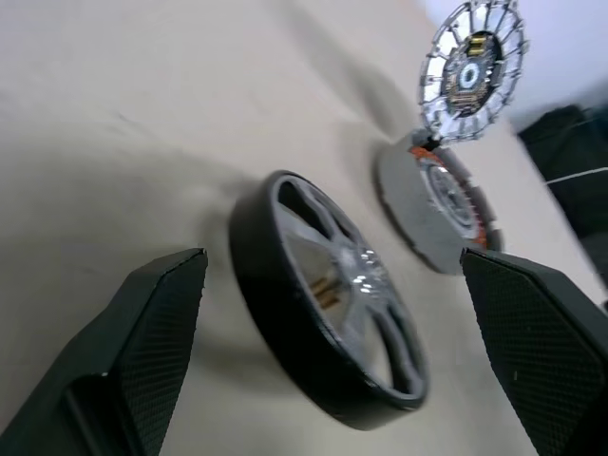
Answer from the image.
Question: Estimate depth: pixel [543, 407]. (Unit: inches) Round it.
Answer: 3

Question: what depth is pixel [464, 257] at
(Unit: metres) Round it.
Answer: 0.10

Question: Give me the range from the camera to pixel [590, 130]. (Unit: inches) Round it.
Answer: 33

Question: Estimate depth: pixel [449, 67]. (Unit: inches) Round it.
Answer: 9

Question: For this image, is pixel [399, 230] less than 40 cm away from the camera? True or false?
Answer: True.

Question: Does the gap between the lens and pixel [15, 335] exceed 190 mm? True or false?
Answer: False.

